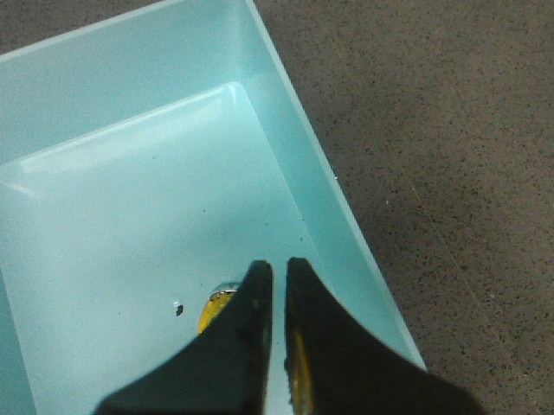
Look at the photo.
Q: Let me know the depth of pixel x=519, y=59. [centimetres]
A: 36.6 centimetres
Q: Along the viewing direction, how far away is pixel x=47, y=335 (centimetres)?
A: 29.3 centimetres
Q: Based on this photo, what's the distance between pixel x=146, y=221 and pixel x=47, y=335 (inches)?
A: 3.9 inches
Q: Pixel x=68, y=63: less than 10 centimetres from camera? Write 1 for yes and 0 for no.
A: 0
